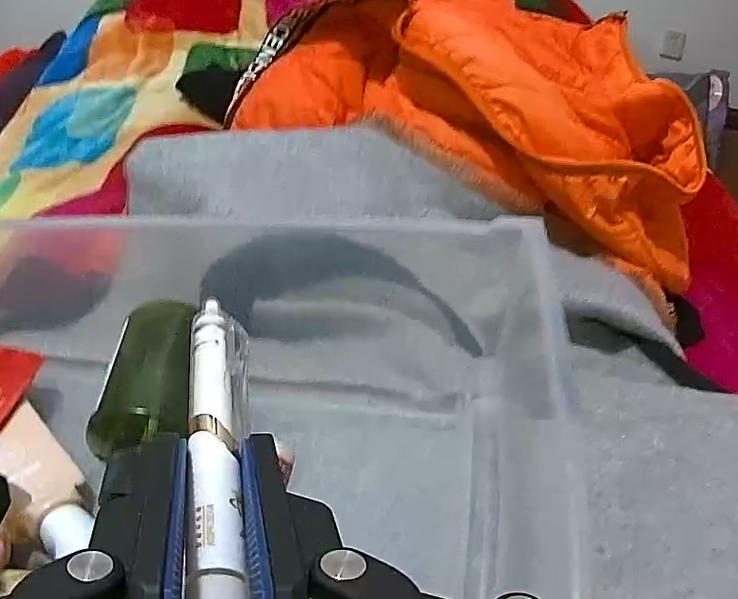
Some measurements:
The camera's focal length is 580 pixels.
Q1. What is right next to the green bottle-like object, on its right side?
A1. a white pen with a clear cap

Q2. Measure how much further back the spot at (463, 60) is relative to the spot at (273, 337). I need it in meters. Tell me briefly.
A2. About 0.155 meters.

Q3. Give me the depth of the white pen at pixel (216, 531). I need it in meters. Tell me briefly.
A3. Roughly 0.097 meters.

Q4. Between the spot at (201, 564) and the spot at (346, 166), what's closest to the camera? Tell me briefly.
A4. The spot at (201, 564), it seems.

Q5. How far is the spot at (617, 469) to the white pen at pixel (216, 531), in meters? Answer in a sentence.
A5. My estimate is 0.144 meters.

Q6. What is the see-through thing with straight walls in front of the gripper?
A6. It is a clear plastic bin or box.

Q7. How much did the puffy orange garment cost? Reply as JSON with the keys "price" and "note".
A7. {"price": null, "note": "The photo doesn't show what it cost."}

